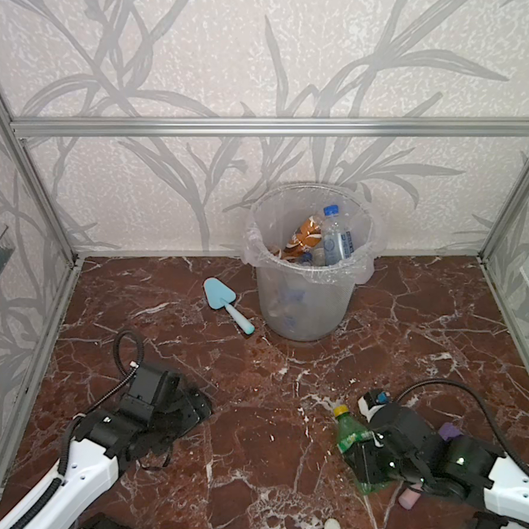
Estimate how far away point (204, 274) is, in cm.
120.1
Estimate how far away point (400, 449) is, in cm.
62.8
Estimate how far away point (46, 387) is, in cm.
98.1
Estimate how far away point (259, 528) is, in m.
0.793
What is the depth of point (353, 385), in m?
0.984
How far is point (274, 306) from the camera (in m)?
1.004
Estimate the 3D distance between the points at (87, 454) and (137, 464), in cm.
36.6
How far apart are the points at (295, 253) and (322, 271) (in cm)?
24.5
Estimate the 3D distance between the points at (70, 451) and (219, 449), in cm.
40.9
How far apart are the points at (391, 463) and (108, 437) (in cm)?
42.4
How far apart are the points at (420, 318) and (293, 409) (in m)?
0.421
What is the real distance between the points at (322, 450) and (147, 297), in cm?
58.5
